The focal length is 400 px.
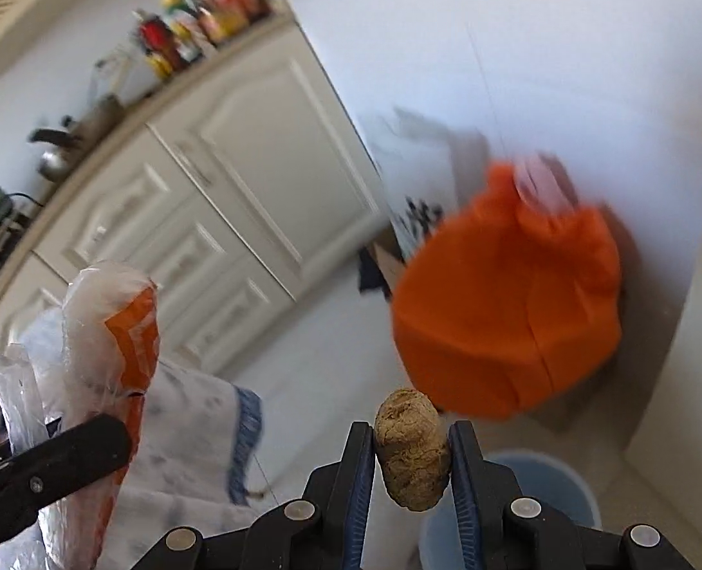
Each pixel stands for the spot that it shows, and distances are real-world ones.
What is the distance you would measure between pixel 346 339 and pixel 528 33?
34.99 inches

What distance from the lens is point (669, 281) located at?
1.333 feet

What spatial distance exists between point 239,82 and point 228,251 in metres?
0.424

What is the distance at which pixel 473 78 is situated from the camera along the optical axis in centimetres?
50.1

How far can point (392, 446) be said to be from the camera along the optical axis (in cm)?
10.2

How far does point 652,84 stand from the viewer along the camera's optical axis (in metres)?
0.266

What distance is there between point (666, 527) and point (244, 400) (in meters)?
0.749

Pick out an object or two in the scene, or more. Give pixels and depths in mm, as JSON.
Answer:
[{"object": "blue bin", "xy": [538, 477], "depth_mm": 477}]

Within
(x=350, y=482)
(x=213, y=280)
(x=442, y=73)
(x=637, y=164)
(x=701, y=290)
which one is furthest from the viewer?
(x=213, y=280)

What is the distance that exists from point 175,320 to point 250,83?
0.623m

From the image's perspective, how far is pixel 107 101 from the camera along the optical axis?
84.1cm

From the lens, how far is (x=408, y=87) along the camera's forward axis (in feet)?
2.148

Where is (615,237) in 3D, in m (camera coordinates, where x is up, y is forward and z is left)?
(0.077, 0.465, -0.362)

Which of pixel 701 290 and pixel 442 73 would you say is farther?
pixel 442 73

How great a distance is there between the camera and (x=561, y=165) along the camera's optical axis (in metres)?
0.473

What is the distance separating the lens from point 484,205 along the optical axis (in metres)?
0.517

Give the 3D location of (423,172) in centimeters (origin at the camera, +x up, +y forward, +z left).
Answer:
(18.6, 62.7, -11.3)

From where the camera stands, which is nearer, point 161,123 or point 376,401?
point 161,123
